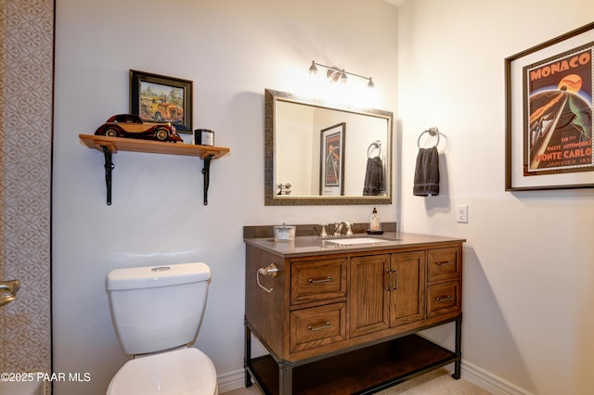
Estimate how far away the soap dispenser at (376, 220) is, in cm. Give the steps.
Opposite edges: (375, 207), (375, 234)
True size: about 20.1 cm
Size in pixels = 234 - 207 = 27 px
Focal length: about 290 px
Distance = focal length * true size / size in pixels = 290 * 20.1 / 27 = 215.9 cm
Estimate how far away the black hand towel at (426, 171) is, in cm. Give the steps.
Opposite edges: (427, 147), (425, 196)
True size: about 34.3 cm
Size in pixels = sqrt((427 - 425)^2 + (196 - 147)^2) = 49 px
Distance = focal length * true size / size in pixels = 290 * 34.3 / 49 = 203.0 cm
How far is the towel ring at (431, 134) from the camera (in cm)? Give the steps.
Opposite edges: (417, 139), (439, 139)
True size: about 16.7 cm
Size in pixels = 439 - 417 = 22 px
Distance = focal length * true size / size in pixels = 290 * 16.7 / 22 = 220.1 cm
